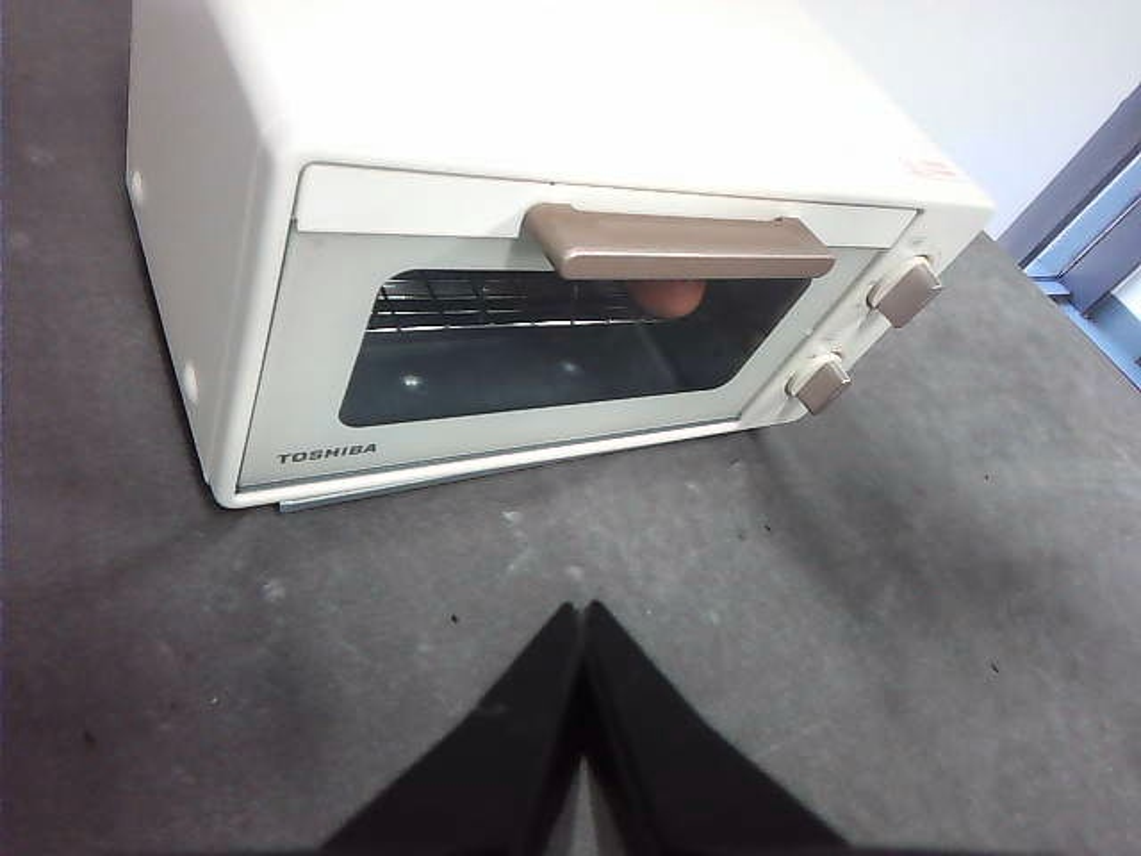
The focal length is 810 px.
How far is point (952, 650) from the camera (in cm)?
50.5
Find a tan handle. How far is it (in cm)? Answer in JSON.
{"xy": [589, 245], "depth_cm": 26.1}
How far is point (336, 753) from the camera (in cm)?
31.9
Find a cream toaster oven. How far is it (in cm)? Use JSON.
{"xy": [460, 239], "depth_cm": 26.7}
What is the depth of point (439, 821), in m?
0.070
